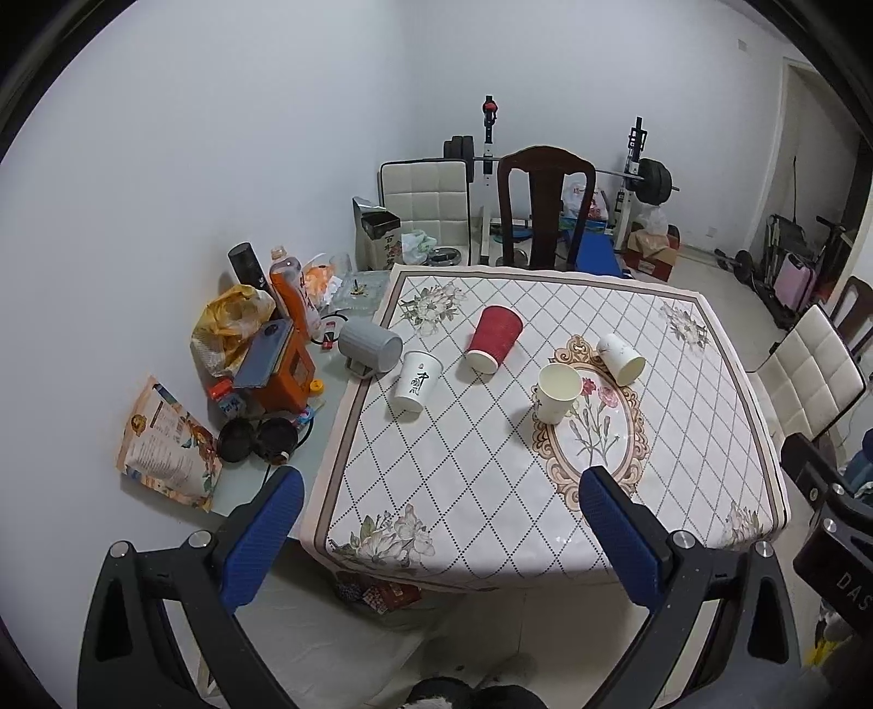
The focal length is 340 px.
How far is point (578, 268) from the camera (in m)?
1.703
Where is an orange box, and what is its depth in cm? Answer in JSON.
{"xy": [278, 374], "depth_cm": 51.4}
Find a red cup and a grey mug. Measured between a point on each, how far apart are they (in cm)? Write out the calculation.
Red cup: pixel (492, 338), depth ~ 59.9 cm
Grey mug: pixel (370, 346), depth ~ 59.8 cm
Offset across the image ~ 22.1 cm
Depth offset = 59.9 - 59.8 = 0.1 cm
Total distance = sqrt(offset across the image**2 + depth offset**2) = sqrt(22.1**2 + 0.1**2) = 22.1 cm
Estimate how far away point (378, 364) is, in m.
0.603
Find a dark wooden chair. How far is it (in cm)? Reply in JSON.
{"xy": [545, 207], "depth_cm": 124.6}
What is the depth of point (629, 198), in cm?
185.8
